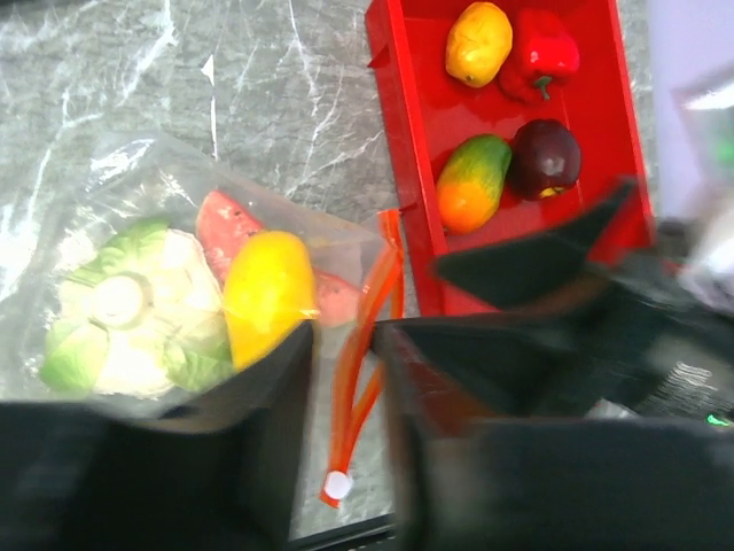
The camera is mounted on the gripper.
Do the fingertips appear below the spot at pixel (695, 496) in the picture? no
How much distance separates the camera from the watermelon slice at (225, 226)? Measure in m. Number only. 0.345
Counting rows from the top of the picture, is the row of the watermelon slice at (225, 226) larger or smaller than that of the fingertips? smaller
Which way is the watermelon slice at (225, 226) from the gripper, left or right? left
